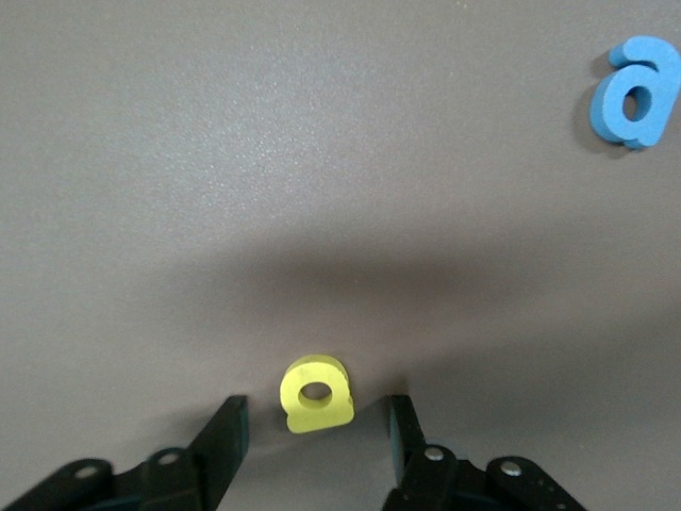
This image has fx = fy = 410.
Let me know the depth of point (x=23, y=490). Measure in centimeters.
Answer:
14.9
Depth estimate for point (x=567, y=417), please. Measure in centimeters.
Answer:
15.4
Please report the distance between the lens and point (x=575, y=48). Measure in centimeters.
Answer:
14.0
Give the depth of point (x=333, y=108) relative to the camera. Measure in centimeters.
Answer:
13.9
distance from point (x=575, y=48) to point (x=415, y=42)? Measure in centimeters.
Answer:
5.5
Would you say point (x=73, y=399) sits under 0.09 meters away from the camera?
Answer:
No
